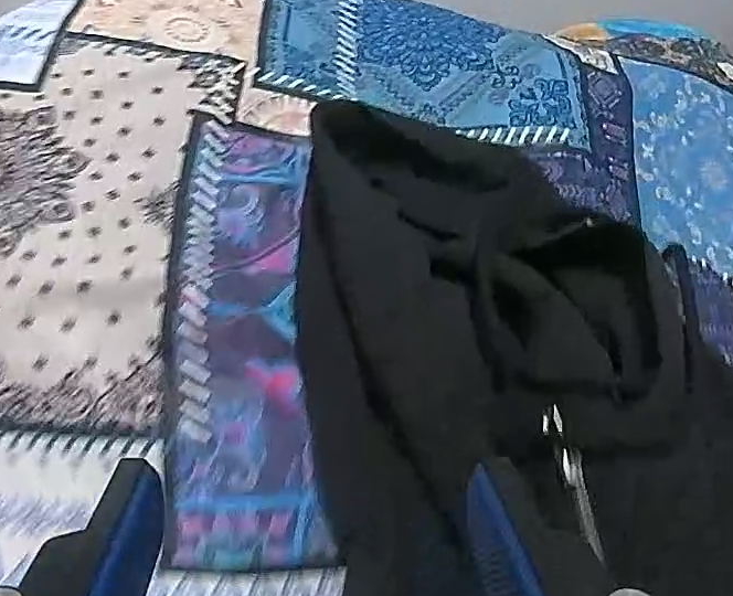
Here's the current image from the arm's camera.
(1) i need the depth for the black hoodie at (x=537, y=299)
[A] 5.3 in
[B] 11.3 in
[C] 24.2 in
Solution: [B]
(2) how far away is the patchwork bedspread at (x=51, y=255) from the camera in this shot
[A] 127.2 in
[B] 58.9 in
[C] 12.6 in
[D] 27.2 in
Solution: [C]
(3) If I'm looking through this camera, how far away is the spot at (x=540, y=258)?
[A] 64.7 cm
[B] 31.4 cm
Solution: [B]
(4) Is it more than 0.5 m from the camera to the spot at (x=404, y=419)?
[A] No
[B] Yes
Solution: [A]
